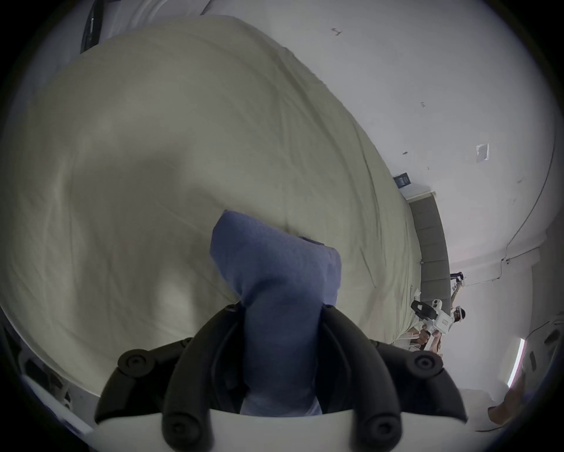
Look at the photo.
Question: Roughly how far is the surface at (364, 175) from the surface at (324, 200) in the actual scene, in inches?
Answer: 12.6 inches

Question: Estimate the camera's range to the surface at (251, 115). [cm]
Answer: 22.1 centimeters

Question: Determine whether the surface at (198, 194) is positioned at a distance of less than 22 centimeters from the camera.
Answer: Yes

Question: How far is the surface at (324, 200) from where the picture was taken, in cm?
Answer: 29.5 centimeters

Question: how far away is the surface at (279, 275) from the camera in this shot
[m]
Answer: 0.091 meters

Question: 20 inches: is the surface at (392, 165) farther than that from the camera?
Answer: Yes

